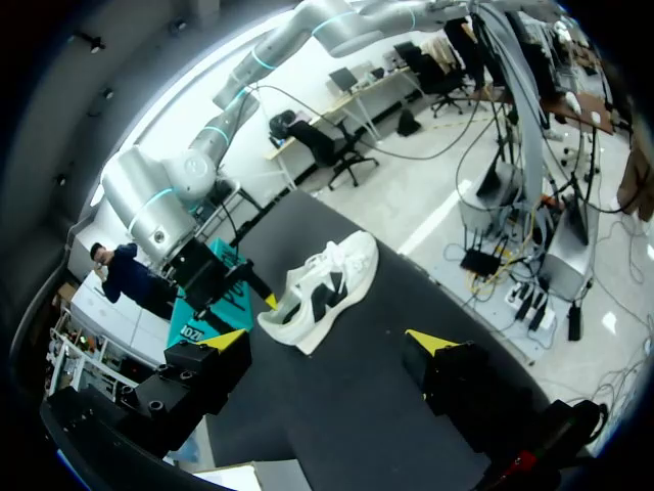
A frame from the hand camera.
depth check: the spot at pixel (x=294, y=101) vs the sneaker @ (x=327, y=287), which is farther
The spot at pixel (x=294, y=101)

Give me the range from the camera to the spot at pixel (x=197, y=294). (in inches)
Approx. 10.2 inches

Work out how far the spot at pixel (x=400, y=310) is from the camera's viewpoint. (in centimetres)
Approx. 35.5 centimetres

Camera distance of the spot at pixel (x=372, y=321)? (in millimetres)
Approx. 373 millimetres

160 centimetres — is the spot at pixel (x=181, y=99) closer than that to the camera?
Nope

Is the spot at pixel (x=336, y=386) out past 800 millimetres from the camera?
Nope

